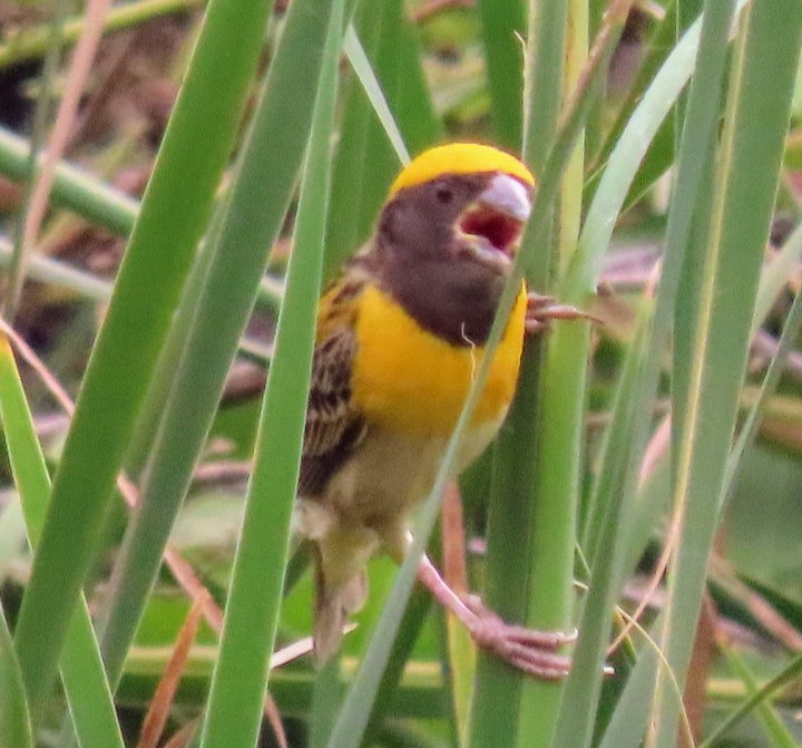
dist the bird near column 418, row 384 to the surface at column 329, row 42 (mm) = 155
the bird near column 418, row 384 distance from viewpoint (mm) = 450
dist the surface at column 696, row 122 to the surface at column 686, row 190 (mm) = 10
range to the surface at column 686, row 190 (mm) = 299
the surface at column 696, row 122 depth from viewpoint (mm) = 299
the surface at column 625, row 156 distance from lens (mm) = 346
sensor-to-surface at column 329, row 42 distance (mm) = 305
